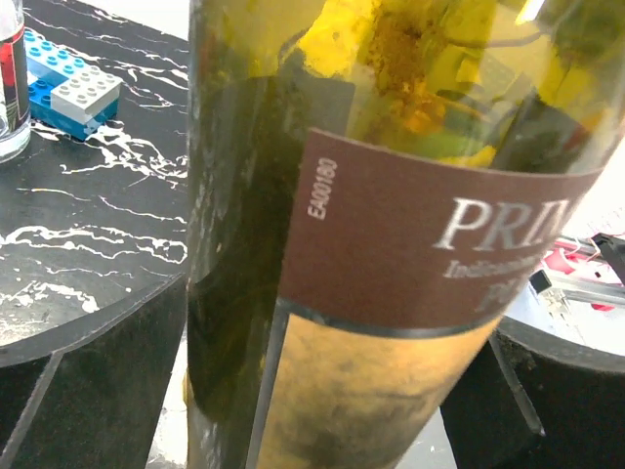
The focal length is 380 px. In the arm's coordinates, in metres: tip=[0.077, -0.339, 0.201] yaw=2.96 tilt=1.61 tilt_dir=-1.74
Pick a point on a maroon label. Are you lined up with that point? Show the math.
Maroon label: pixel (404, 241)
Spot straight below the gripper: (189, 420)
Gap right in the picture ≈ -0.025 m (measured parallel to the ground, though from here the point appears right of the landing spot)
Gap up in the picture ≈ -0.055 m (measured parallel to the ground, though from here the point appears above the landing spot)
Picture right, in the arm's axes = (cos(yaw), sin(yaw)) = (cos(2.96), sin(2.96)) = (-0.984, 0.181)
Picture up, in the arm's axes = (-sin(yaw), cos(yaw)) = (-0.181, -0.984)
Move = gap right × picture right + gap up × picture up = -0.025 × (-0.984, 0.181) + (-0.055) × (-0.181, -0.984) = (0.035, 0.050) m
Target = tip + move = (0.077, -0.339) + (0.035, 0.050) = (0.112, -0.289) m
Length of the move = √(0.035² + 0.050²) = 0.061 m
Lined up (within 0.02 m)? 0.061 ≥ 0.02, so no
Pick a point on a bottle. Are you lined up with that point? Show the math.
Bottle: pixel (394, 153)
Spot straight below the gripper: (189, 420)
Gap right in the picture ≈ -0.032 m (measured parallel to the ground, though from here the point appears right of the landing spot)
Gap up in the picture ≈ -0.052 m (measured parallel to the ground, though from here the point appears above the landing spot)
Picture right, in the arm's axes = (cos(yaw), sin(yaw)) = (cos(2.96), sin(2.96)) = (-0.984, 0.181)
Picture up, in the arm's axes = (-sin(yaw), cos(yaw)) = (-0.181, -0.984)
Move = gap right × picture right + gap up × picture up = -0.032 × (-0.984, 0.181) + (-0.052) × (-0.181, -0.984) = (0.041, 0.045) m
Target = tip + move = (0.077, -0.339) + (0.041, 0.045) = (0.118, -0.294) m
Length of the move = √(0.041² + 0.045²) = 0.061 m
Lined up (within 0.02 m)? 0.061 ≥ 0.02, so no
